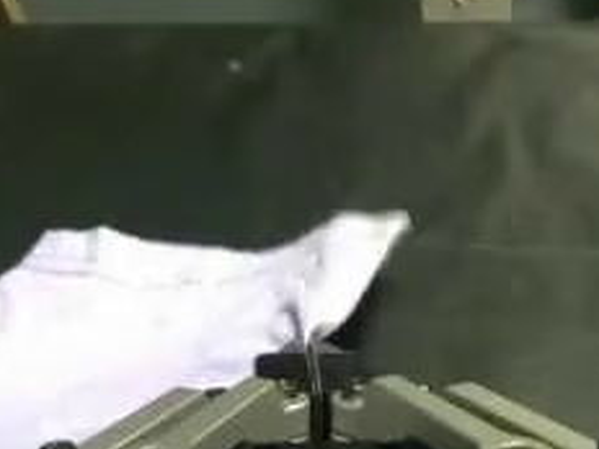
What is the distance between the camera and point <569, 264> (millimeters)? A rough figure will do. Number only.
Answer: 294
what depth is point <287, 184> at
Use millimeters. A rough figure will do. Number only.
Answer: 345
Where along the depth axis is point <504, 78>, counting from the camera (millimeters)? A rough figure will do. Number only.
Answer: 370
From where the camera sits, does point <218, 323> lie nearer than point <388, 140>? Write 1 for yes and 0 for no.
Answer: 1
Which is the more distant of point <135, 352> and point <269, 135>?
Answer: point <269, 135>
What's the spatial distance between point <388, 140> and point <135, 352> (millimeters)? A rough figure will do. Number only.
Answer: 139
